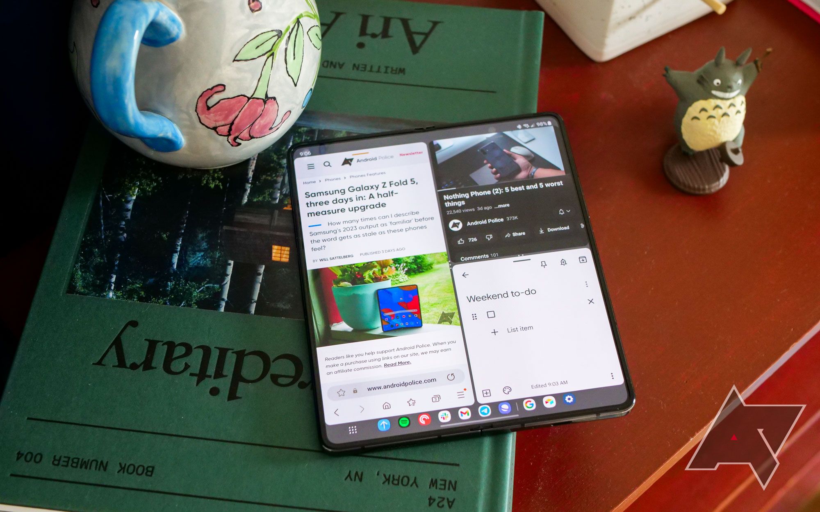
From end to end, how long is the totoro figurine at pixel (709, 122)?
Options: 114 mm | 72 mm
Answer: 72 mm
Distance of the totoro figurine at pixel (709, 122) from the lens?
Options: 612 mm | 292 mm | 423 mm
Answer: 423 mm
